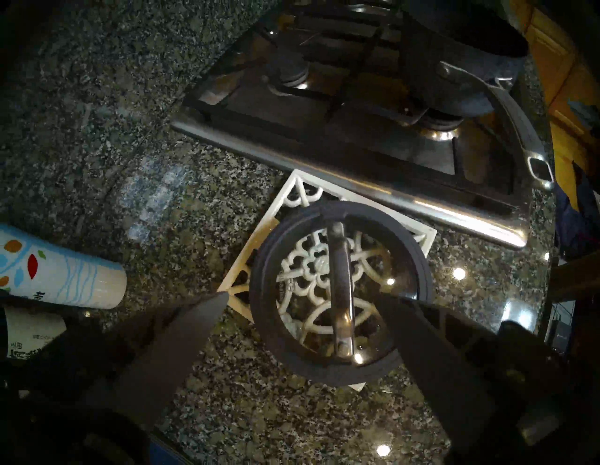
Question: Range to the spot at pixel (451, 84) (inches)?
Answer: It's 7.7 inches away.

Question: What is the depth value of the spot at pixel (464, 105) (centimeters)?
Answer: The depth is 21.3 centimeters.

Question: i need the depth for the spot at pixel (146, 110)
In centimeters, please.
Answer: I'd estimate 33.7 centimeters.

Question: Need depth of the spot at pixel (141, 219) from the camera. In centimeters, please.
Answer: Somewhere near 30.8 centimeters.

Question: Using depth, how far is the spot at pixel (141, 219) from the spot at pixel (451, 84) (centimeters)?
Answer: About 41.8 centimeters.

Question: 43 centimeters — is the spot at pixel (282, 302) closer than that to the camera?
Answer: Yes.

